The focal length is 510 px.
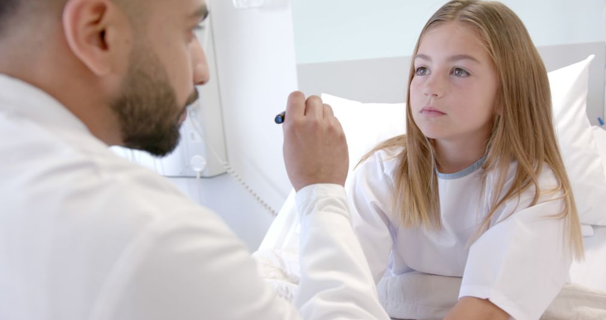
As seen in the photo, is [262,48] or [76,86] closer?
[76,86]

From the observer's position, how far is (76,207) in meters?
0.41

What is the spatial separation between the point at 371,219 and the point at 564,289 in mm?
436

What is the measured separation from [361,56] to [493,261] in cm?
123

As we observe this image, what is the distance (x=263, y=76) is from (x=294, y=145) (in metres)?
1.37

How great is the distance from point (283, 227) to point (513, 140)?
751 millimetres

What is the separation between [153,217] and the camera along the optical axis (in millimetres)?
420

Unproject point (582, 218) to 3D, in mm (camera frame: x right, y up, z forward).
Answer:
(787, -164, 1432)

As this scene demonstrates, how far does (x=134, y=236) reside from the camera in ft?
1.34

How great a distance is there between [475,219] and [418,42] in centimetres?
44

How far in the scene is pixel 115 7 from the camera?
1.65 feet

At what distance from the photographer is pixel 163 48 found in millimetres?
542

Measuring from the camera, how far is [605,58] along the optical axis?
5.52 ft

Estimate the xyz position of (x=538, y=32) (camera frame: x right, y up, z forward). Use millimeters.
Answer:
(801, 435, 1724)

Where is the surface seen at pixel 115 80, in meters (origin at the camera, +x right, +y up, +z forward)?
(-0.19, 0.08, 0.52)

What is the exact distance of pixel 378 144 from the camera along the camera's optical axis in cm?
141

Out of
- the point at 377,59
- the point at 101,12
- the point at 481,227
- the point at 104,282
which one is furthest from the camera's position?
the point at 377,59

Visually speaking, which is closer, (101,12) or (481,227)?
(101,12)

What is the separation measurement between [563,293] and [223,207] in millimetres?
1514

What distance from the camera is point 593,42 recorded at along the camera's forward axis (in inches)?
66.4

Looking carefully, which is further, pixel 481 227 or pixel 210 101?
pixel 210 101

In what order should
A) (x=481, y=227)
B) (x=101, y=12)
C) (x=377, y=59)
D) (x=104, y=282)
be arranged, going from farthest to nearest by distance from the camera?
(x=377, y=59), (x=481, y=227), (x=101, y=12), (x=104, y=282)

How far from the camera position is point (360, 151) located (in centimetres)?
166
